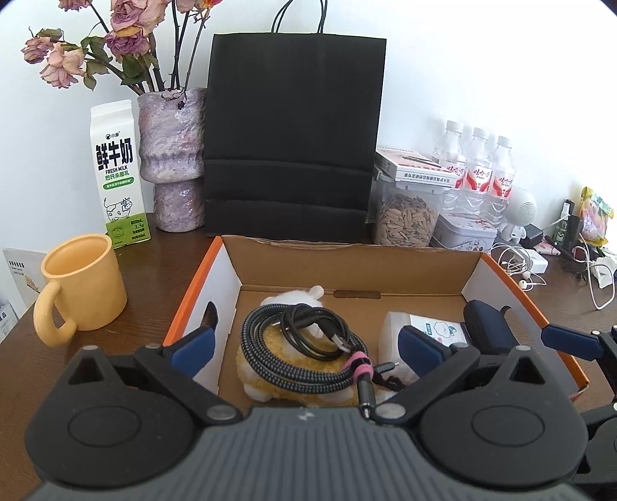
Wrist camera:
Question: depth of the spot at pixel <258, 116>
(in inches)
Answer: Approximately 14.6 inches

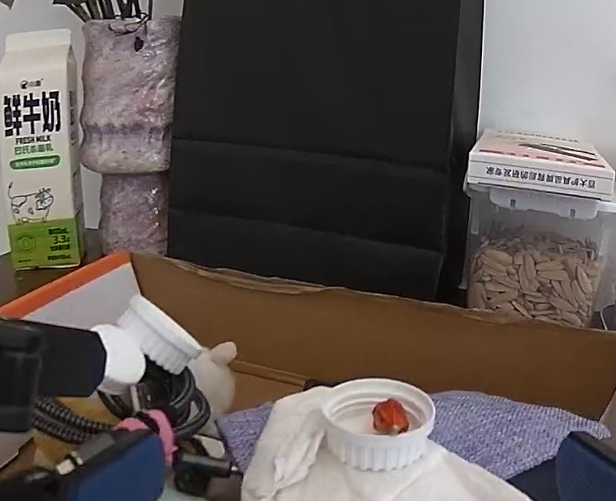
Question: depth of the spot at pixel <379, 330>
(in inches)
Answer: Approximately 13.7 inches

